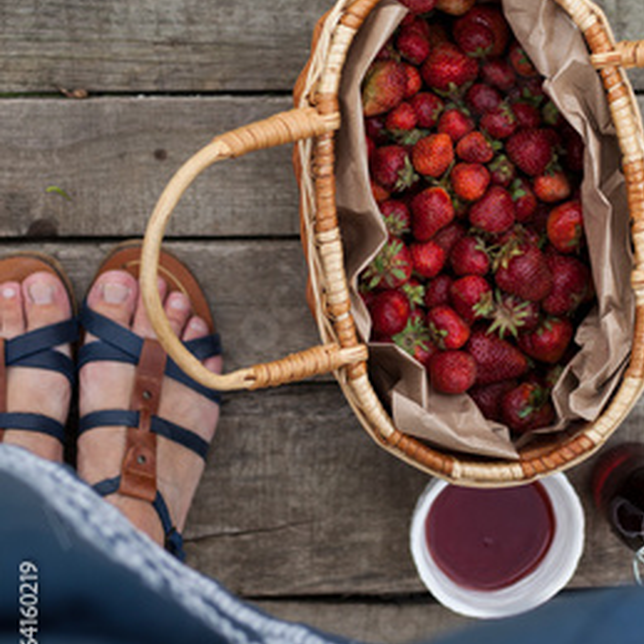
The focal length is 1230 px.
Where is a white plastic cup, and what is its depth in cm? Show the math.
Pixel: (520, 588)
Opposite edges: (421, 578), (583, 540)
Apparent size = √((583 − 421)² + (578 − 540)²) = 166 px
Actual size ≈ 11.4 cm
Distance from the camera = focal length × actual size ÷ apparent size = 1230 × 11.4 ÷ 166 = 84.5 cm
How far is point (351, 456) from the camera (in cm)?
90.9
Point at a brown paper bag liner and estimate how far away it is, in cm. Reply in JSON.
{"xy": [598, 222], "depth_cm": 84.0}
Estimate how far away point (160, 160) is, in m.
0.903
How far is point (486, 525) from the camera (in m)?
0.871
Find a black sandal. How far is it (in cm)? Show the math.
Pixel: (145, 389)
Opposite edges: (138, 244), (165, 548)
Apparent size = √((165 − 138)² + (548 − 244)²) = 305 px
Actual size ≈ 22.5 cm
Distance from the camera = focal length × actual size ÷ apparent size = 1230 × 22.5 ÷ 305 = 90.7 cm
